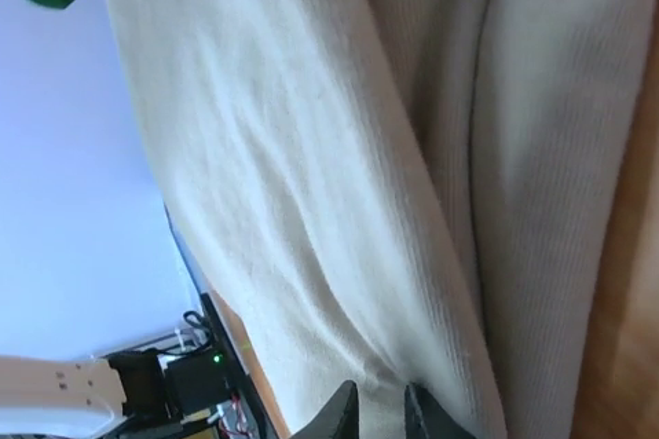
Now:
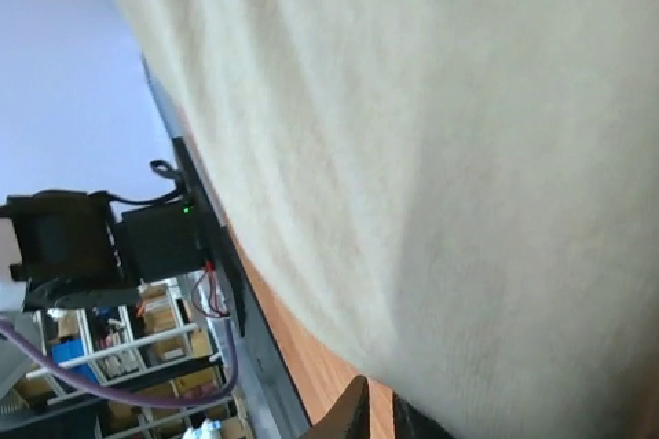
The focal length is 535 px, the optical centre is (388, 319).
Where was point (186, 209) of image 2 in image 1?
[216, 358]
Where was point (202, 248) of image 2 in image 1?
[230, 387]
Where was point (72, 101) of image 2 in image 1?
[105, 249]
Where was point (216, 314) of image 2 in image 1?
[240, 433]
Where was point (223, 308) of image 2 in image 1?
[246, 430]
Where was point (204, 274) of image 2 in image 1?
[231, 405]
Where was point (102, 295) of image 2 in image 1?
[155, 433]
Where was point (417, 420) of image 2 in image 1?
on the gripper
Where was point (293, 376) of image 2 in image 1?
out of view
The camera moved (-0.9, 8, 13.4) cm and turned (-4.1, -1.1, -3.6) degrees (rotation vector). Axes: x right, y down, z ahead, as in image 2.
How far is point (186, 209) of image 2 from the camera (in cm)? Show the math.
Match in image 1: (216, 358)
Lens distortion: small
Without the rotation = (216, 358) rotated by (4.1, 1.1, 3.6) degrees = (227, 309)
Disparity in y = 309 − 209 = 100 px
Pixels from centre = 309 − 319 = -10 px
Depth = (focal length × move down − pixels from centre × move ahead) / disparity = (535 × 8 − (-10) × 13.4) / 100 = (4280 − (-134)) / 100 = 4414 / 100 = 44.1 cm
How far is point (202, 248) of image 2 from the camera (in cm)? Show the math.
Match in image 1: (230, 387)
Lens distortion: small
Without the rotation = (230, 387) rotated by (4.1, 1.1, 3.6) degrees = (239, 339)
Disparity in y = 339 − 248 = 91 px
Pixels from centre = 339 − 319 = 20 px
Depth = (focal length × move down − pixels from centre × move ahead) / disparity = (535 × 8 − 20 × 13.4) / 91 = (4280 − 268) / 91 = 4012 / 91 = 44.1 cm
